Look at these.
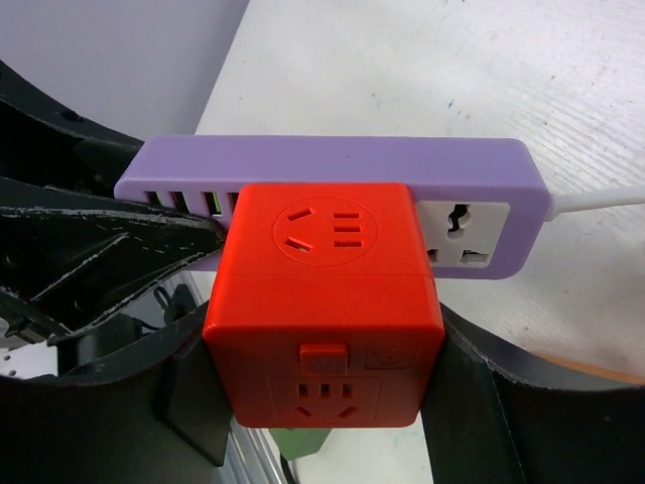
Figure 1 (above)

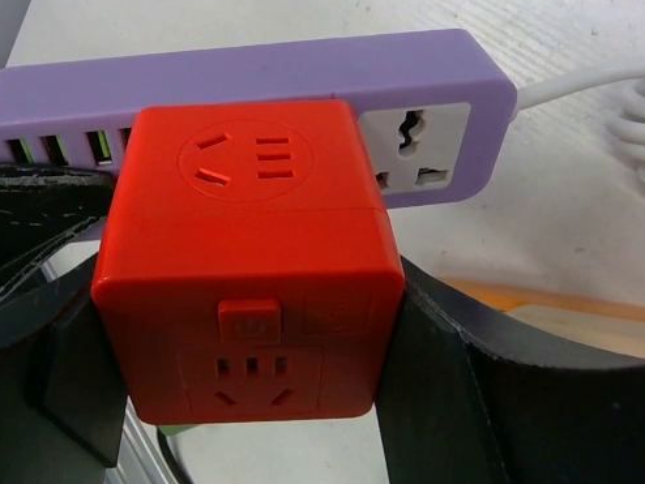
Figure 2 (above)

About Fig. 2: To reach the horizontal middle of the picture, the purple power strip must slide right.
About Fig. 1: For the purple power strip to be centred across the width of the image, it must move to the right.
